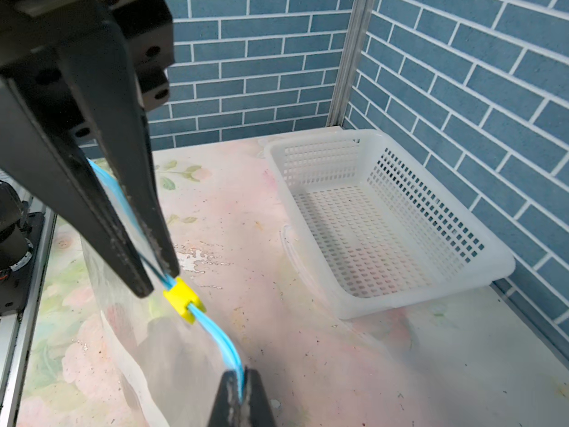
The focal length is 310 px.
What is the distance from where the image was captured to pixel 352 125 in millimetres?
869

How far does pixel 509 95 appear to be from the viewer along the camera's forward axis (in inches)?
20.35

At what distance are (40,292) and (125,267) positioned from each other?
484 mm

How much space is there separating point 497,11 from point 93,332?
73.8cm

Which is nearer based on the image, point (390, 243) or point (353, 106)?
point (390, 243)

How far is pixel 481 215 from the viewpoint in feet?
1.93

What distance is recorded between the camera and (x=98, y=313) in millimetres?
422

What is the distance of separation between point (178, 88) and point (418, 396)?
2.274 ft

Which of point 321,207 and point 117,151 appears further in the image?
point 321,207

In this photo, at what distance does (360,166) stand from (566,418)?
1.445 feet

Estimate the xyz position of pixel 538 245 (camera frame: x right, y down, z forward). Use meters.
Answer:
(0.366, 0.043, 0.518)

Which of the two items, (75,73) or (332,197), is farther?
(332,197)

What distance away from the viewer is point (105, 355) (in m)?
0.39

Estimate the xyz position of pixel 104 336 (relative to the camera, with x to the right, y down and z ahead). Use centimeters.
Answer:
(-25.2, 16.2, 40.1)

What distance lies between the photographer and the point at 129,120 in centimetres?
8.9

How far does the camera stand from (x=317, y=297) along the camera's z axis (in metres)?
0.50

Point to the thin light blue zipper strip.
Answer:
(220, 343)

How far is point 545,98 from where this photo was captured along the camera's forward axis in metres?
0.48
